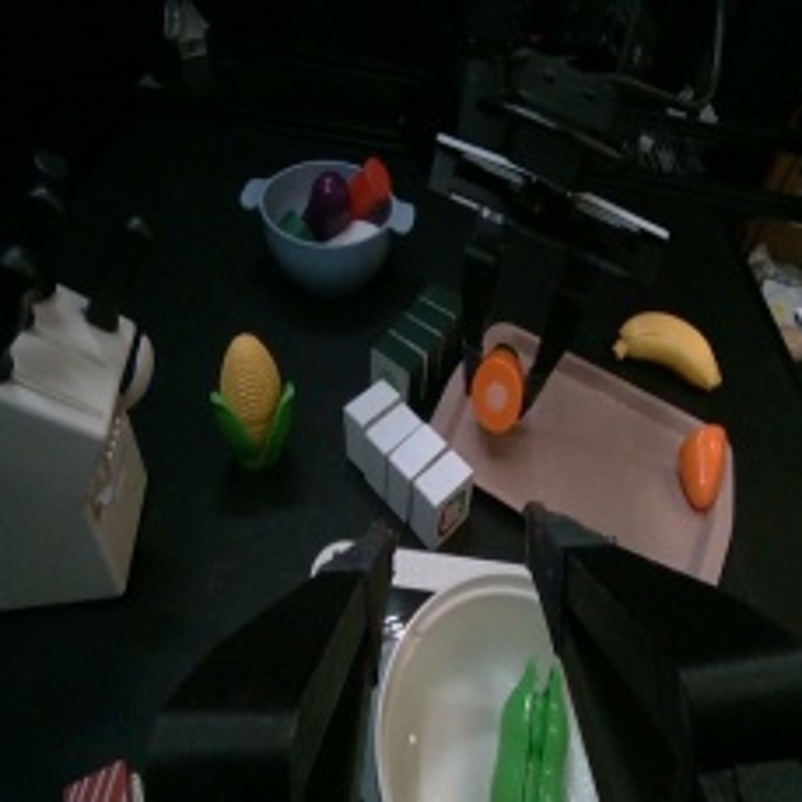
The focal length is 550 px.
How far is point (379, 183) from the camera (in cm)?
55.9
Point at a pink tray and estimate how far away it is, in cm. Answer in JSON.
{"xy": [597, 450], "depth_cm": 47.1}
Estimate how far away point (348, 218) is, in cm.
56.2
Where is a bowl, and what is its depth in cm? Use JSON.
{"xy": [334, 267], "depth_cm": 50.2}
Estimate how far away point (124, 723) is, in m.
0.309
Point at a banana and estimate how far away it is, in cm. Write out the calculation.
Pixel: (660, 337)
Edge pixels: (624, 328), (716, 361)
Size in the image = sqrt((716 - 624)**2 + (361 - 328)**2) = 98 px
Real size ~ 9.0 cm
Distance from the camera = focal length * real size / size in the image = 550 * 9.0 / 98 = 50.5 cm
